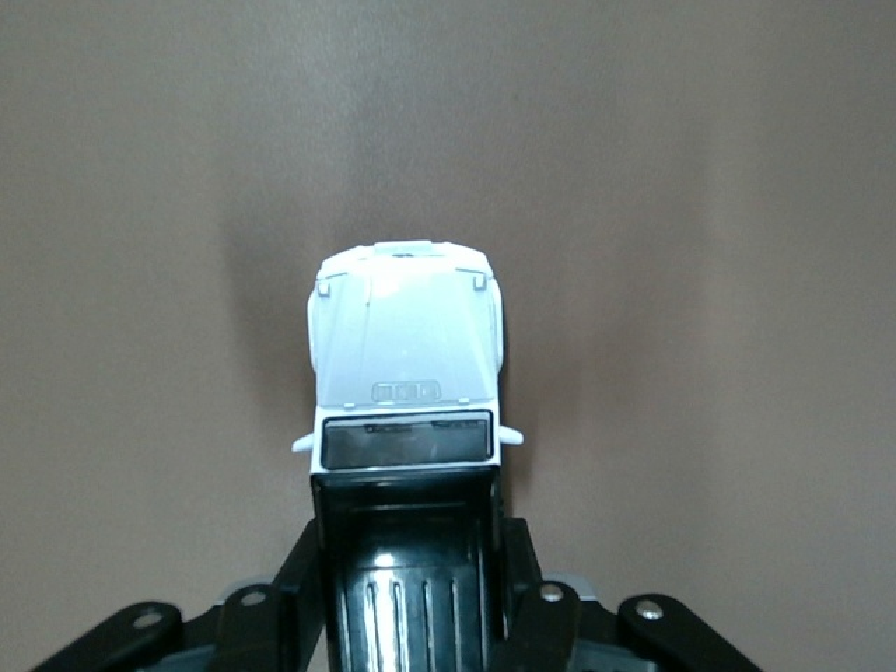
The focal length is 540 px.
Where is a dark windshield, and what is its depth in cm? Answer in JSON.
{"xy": [408, 440], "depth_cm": 12.7}
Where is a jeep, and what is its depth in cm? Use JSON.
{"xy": [406, 394], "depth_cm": 13.2}
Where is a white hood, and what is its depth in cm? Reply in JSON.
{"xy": [406, 343], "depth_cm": 13.3}
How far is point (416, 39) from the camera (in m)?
0.15
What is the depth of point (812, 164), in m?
0.16
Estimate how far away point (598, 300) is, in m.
0.17
